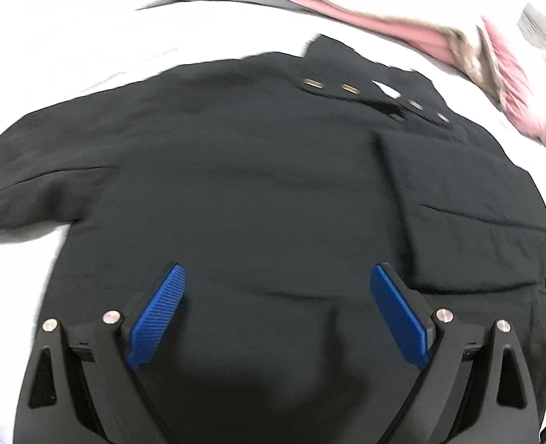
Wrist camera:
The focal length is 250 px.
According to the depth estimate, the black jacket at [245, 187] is 17 centimeters from the camera.
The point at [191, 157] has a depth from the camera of 17 centimeters.
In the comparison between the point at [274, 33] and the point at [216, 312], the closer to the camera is the point at [216, 312].
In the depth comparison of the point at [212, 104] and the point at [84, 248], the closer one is the point at [84, 248].
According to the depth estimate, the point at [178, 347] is 11 centimeters from the camera.
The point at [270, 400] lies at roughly 11 centimeters from the camera.
